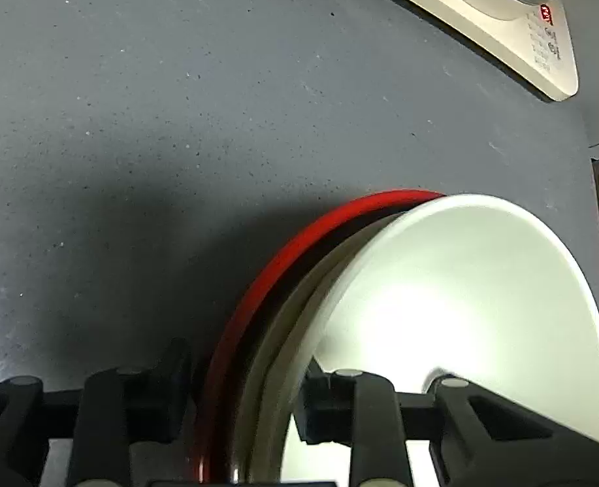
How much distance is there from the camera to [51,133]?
17.9 centimetres

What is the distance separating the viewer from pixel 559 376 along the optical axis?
17.2cm

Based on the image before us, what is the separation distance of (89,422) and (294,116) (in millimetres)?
188

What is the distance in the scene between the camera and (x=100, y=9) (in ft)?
0.646

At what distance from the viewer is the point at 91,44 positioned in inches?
7.59

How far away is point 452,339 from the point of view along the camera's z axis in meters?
0.206

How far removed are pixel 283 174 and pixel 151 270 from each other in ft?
0.252

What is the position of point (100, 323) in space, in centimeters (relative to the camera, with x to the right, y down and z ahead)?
(-7.7, 3.2, 17.7)

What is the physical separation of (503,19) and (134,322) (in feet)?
0.996

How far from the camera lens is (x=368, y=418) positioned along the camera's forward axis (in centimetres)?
8.6

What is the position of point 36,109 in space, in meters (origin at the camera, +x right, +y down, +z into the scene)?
(-0.109, -0.057, 0.178)

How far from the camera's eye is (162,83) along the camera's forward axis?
206 millimetres

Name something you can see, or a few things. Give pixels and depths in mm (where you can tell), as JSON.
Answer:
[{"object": "red bowl", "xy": [285, 256]}, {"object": "grey worktop", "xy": [115, 60], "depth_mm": 197}, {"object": "white bowl", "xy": [475, 321], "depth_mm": 198}]

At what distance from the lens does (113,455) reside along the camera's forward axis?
67 millimetres

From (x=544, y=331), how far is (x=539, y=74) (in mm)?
223

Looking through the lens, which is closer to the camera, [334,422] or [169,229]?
[334,422]

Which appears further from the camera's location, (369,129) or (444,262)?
(369,129)

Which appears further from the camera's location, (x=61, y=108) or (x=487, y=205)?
(x=61, y=108)
